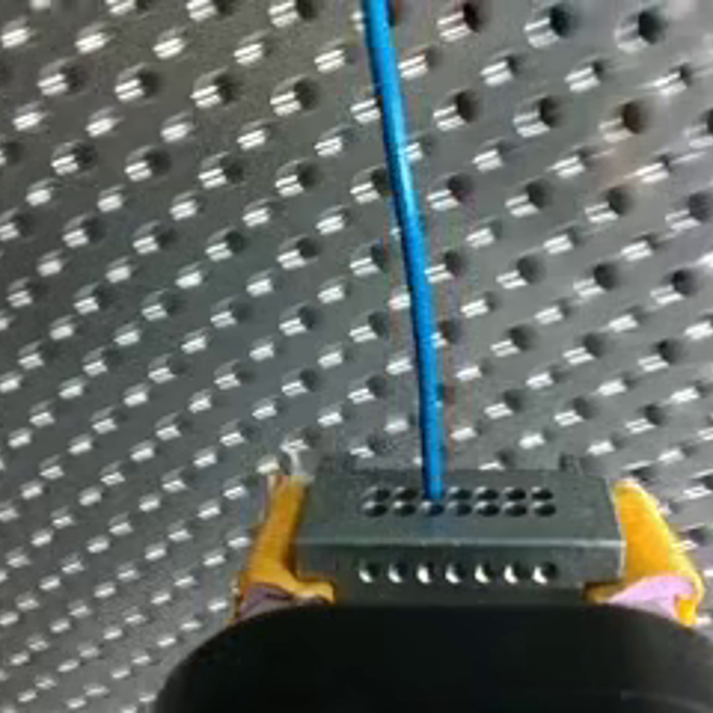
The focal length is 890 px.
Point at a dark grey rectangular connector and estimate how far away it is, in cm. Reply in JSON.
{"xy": [515, 542], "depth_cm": 11.1}
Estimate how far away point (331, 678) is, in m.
0.075
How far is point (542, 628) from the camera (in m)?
0.081
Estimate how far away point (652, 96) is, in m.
0.210
